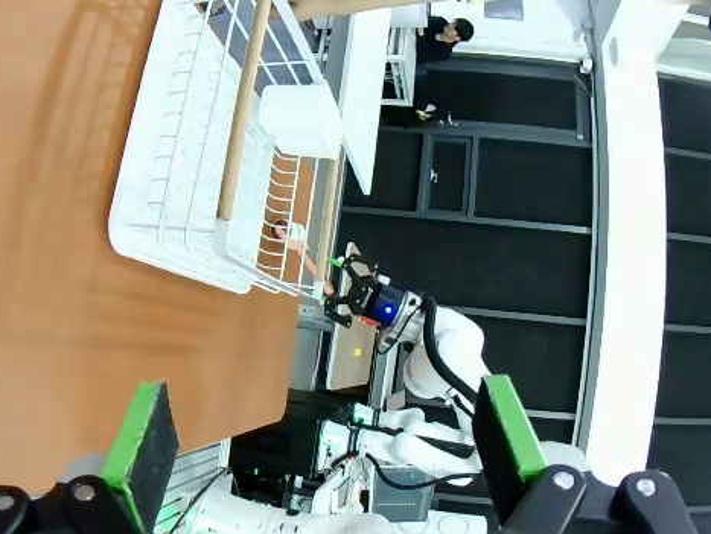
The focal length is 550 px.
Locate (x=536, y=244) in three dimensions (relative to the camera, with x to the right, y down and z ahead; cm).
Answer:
(131.5, -15.6, 386.2)

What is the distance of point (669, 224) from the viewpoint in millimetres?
3576

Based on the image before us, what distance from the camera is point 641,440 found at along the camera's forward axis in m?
3.38

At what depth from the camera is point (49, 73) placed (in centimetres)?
39.5

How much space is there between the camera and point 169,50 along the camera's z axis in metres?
0.59

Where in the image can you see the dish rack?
[213,157]

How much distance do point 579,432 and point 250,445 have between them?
257.3 centimetres

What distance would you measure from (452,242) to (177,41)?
11.484 ft

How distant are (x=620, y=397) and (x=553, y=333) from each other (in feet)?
2.22

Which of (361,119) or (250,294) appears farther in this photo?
(361,119)

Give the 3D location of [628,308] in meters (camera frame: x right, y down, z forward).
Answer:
(1.876, 0.297, 3.484)

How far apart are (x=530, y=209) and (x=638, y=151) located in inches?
36.32

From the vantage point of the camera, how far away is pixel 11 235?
14.97 inches

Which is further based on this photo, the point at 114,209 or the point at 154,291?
the point at 154,291

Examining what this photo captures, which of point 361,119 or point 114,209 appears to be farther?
point 361,119

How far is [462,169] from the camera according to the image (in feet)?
13.17

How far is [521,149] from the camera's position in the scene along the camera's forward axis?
3.96 metres

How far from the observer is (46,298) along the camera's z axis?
1.416 feet
